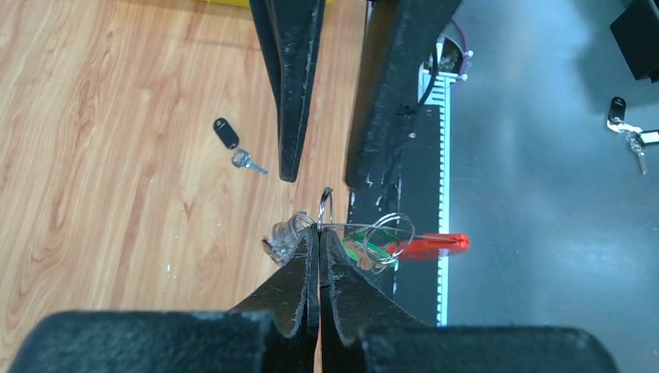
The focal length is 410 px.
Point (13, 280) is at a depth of 46.9 cm.
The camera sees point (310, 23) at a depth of 11.1 cm.
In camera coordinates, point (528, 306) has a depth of 50.4 cm.
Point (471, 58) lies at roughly 61.3 cm from the camera.
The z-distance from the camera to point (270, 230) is 51.2 cm.
